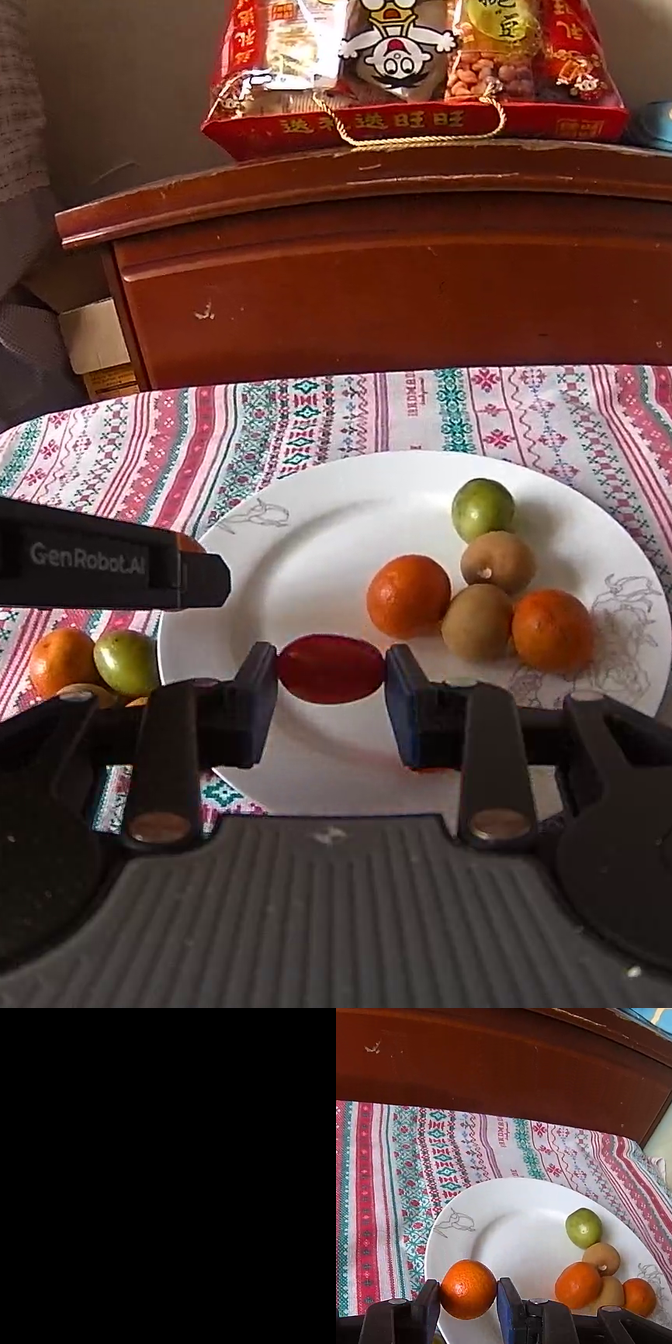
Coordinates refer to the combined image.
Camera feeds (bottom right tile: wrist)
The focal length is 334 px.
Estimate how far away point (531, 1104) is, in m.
0.353
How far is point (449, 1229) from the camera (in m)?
0.222
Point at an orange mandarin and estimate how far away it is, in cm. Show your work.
Position in the image: (467, 1289)
Edges: (450, 1315), (485, 1266)
Size in the image = √((485 - 450)² + (1315 - 1266)²) = 60 px
True size ≈ 2.7 cm
Distance = focal length · true size / size in the image = 334 · 2.7 / 60 = 15.0 cm
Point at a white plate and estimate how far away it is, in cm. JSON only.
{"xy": [515, 1237], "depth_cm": 24.8}
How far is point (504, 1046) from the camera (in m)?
0.297
